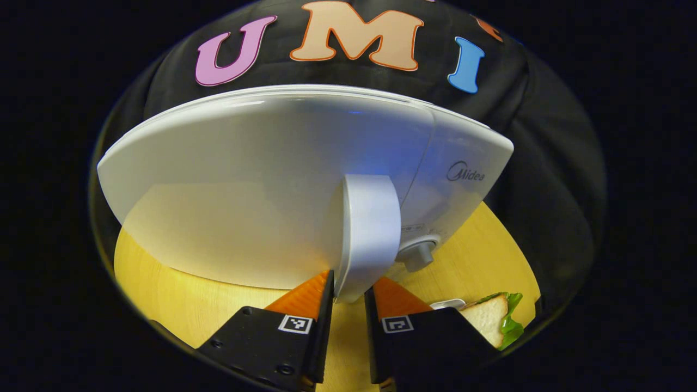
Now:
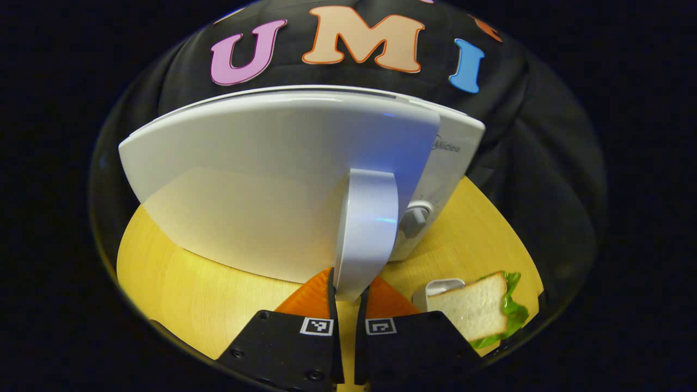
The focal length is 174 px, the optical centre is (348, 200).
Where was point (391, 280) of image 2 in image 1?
hidden
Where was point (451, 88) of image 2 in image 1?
[449, 88]
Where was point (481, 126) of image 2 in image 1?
[512, 148]
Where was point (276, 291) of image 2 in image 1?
hidden
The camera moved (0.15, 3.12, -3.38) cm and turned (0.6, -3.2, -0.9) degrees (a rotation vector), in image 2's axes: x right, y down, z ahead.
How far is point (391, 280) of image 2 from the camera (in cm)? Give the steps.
Same point in image 1: hidden, so can't triangulate
Estimated depth ≈ 24.0 cm
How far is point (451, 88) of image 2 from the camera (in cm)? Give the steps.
Same point in image 1: (449, 88)
Lens distortion: too large to triangulate
Estimated depth ≈ 40.2 cm
